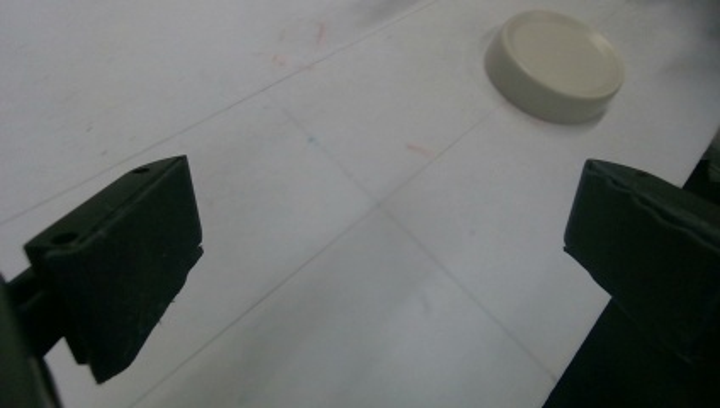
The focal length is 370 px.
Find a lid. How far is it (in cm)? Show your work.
Location: (556, 65)
Edge pixels: (499, 31), (607, 103)
Span in the image = sqrt((607 - 499)^2 + (103 - 31)^2) = 130 px
Actual span: about 7.8 cm
Depth = focal length * actual span / span in the image = 370 * 7.8 / 130 = 22.2 cm
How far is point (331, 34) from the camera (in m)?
0.23
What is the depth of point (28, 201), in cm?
15.4
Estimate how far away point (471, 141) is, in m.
0.21
